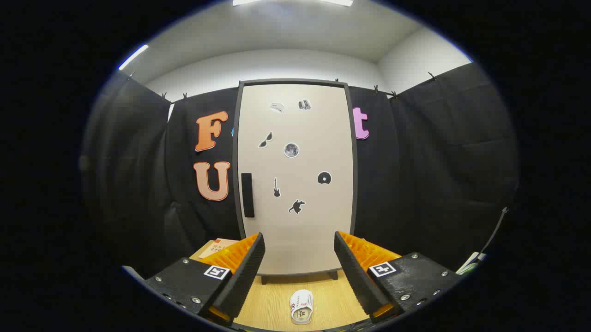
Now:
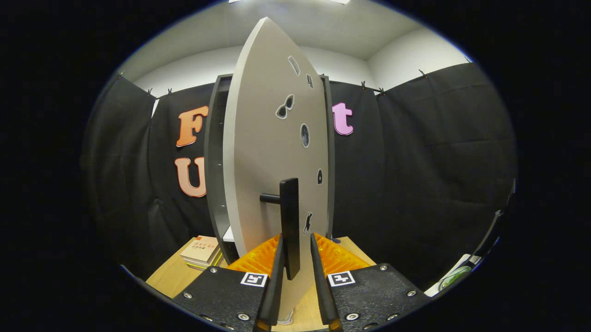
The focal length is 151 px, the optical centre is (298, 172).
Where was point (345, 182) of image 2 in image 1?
[362, 185]
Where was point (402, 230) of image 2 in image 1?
[417, 232]
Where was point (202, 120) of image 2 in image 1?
[221, 125]
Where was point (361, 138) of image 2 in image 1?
[377, 141]
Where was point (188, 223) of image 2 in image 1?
[206, 226]
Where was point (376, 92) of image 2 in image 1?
[388, 96]
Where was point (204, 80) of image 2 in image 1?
[219, 85]
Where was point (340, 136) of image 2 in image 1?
[358, 140]
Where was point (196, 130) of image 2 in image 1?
[215, 135]
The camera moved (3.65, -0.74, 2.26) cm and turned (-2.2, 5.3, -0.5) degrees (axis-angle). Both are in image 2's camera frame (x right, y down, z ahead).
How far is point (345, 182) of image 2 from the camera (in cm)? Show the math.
In image 1: (362, 185)
Lens distortion: small
Corrected for the turn = (362, 185) rotated by (2.2, -5.3, 0.5) degrees = (346, 179)
Disparity in y = 179 - 182 = -3 px, too small to triangulate
Estimated depth ≈ 105.8 cm
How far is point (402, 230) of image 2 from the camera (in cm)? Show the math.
In image 1: (417, 232)
Lens distortion: too large to triangulate
Estimated depth ≈ 87.2 cm
